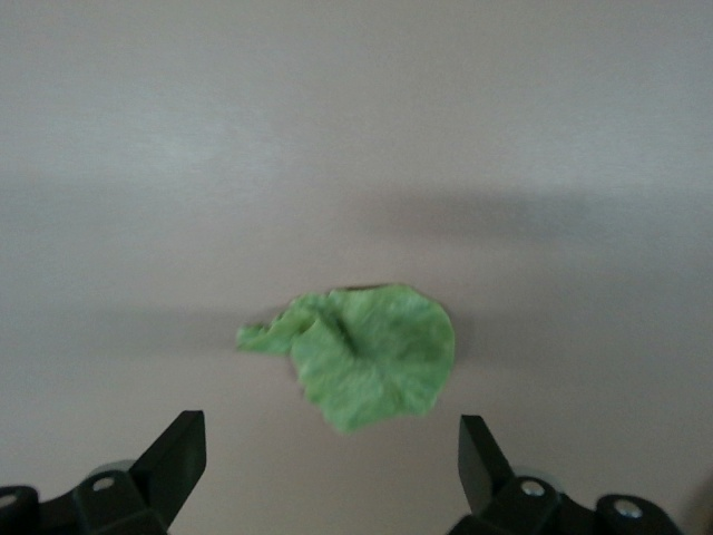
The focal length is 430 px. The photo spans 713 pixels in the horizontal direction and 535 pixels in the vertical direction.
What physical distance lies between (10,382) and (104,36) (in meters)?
0.25

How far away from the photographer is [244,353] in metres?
0.31

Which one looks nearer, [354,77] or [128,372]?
[354,77]

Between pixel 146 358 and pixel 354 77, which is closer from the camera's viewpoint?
pixel 354 77

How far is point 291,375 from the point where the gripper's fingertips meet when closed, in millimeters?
151

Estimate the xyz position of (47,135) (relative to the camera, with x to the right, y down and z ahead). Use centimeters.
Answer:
(-20.0, -8.8, 27.4)

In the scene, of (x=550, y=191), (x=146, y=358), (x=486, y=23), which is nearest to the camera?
(x=486, y=23)

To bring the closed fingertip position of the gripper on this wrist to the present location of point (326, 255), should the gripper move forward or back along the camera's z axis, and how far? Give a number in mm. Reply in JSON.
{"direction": "forward", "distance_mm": 128}

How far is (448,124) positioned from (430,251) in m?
0.08

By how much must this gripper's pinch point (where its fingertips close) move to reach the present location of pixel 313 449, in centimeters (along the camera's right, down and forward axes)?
(-2.4, 7.0, 15.7)

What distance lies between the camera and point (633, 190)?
0.936ft

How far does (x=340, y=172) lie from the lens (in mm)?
281

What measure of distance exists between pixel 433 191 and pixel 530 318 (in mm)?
113

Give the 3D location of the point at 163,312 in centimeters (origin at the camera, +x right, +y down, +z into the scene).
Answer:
(-13.7, 2.8, 29.9)

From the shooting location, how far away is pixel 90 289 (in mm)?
295

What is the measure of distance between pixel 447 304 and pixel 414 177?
0.09 meters

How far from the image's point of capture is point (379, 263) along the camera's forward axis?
294 mm

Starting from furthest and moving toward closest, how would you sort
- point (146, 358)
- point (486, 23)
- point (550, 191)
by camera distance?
point (146, 358), point (550, 191), point (486, 23)

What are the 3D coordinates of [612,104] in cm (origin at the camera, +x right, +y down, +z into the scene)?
(16.2, -10.8, 27.4)

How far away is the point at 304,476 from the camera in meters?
0.33

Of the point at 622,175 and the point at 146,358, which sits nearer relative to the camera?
the point at 622,175

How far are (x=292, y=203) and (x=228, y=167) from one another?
47mm

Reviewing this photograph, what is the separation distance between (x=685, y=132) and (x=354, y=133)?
215mm

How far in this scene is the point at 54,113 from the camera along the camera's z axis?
0.27 metres

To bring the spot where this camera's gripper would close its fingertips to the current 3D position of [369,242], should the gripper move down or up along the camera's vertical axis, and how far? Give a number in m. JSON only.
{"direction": "up", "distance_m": 0.082}

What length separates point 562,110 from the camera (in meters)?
0.28

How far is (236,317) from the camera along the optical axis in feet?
0.99
